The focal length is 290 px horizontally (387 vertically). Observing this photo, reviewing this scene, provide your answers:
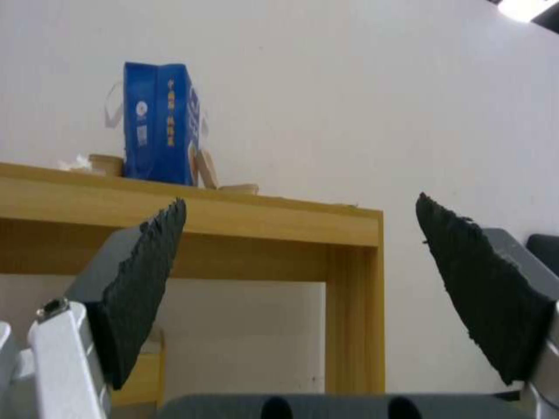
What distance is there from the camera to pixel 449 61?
183.8cm

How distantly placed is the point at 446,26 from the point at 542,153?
1.031 metres

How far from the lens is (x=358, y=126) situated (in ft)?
5.131

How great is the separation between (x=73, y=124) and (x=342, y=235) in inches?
43.60

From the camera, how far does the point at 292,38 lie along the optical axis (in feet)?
4.877

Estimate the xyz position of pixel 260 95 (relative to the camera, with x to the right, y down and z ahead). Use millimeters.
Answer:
(-104, -432, 1400)

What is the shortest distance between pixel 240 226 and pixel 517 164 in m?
2.095

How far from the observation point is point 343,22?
63.01 inches

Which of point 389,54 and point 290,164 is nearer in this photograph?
point 290,164

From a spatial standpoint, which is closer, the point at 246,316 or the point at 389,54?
the point at 246,316

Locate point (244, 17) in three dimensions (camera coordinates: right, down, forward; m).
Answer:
(-0.185, -0.730, 1.413)

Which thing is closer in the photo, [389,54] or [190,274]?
[190,274]

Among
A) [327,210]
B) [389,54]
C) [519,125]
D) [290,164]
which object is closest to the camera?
[327,210]

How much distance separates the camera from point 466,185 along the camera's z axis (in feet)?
5.863

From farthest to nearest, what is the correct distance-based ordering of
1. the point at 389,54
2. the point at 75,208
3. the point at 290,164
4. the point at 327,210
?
1. the point at 389,54
2. the point at 290,164
3. the point at 327,210
4. the point at 75,208

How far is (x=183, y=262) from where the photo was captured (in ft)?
3.651

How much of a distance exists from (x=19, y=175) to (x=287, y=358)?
1093mm

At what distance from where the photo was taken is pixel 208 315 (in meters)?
1.226

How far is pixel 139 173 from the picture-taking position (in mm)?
855

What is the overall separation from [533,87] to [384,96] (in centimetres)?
135.1

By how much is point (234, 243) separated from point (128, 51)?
0.782m

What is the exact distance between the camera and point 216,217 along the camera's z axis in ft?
2.839

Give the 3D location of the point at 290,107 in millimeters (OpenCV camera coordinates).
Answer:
(47, -397, 1446)
